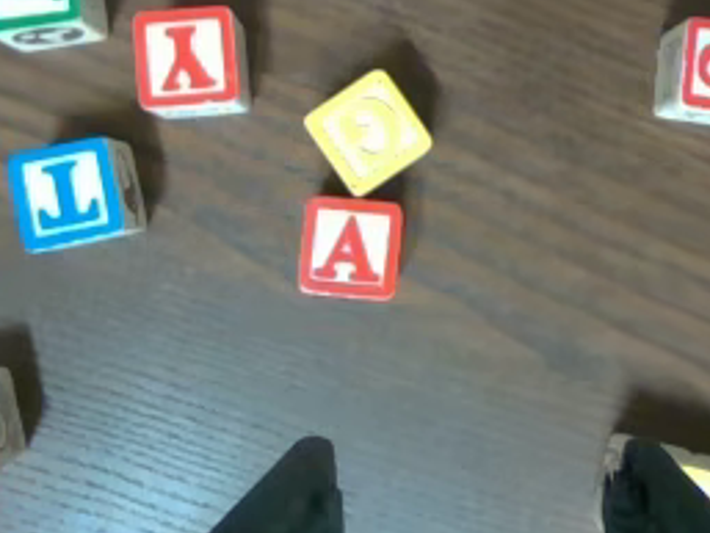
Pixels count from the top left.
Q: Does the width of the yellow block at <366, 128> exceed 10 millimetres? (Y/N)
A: Y
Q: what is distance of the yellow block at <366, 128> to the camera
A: The yellow block at <366, 128> sits about 28.2 centimetres away.
